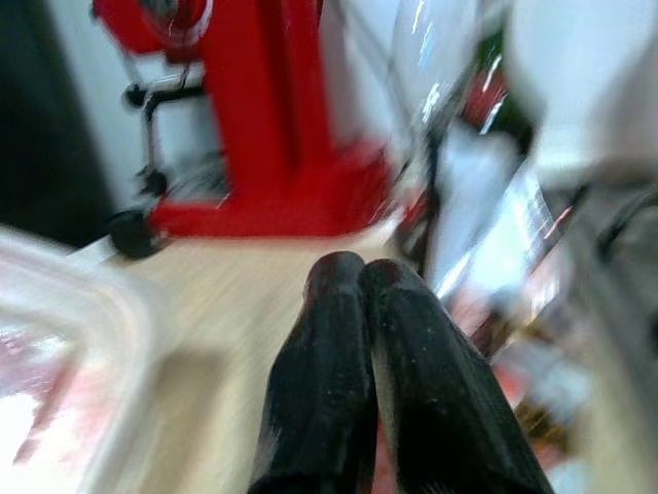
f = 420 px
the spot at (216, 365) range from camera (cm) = 24.2
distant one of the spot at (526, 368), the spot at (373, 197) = spot at (373, 197)
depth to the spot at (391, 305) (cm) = 7.1
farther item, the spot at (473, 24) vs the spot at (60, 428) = spot at (473, 24)
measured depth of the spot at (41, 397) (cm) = 23.5
